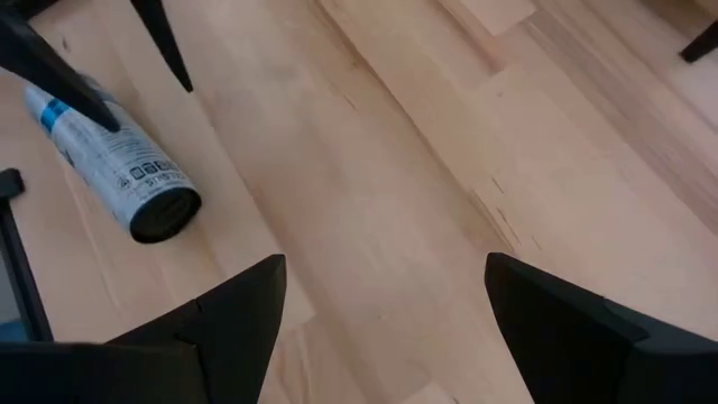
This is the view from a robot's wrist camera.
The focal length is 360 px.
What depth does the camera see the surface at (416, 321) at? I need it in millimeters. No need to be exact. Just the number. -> 250
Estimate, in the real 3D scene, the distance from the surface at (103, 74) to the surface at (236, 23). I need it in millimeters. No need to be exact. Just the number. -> 139
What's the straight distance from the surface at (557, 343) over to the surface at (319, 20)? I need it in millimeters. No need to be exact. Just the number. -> 318
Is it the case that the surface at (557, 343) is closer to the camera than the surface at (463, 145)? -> yes
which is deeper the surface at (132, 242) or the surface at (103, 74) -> surface at (103, 74)
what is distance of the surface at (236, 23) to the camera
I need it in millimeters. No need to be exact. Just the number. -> 333
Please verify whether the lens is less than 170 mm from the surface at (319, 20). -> no
